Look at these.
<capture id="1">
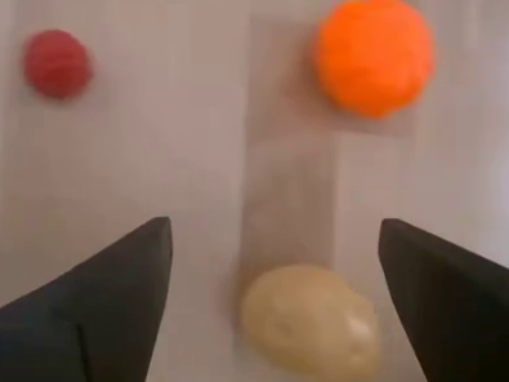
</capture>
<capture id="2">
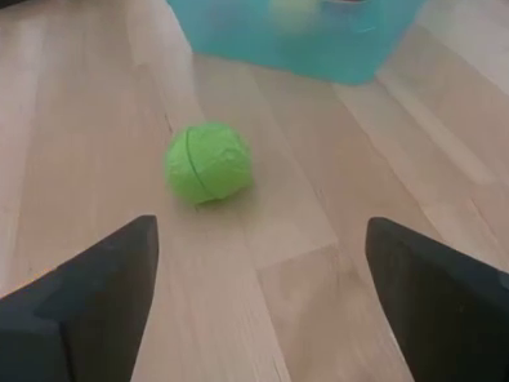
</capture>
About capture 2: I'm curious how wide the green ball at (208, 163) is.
0.052 metres

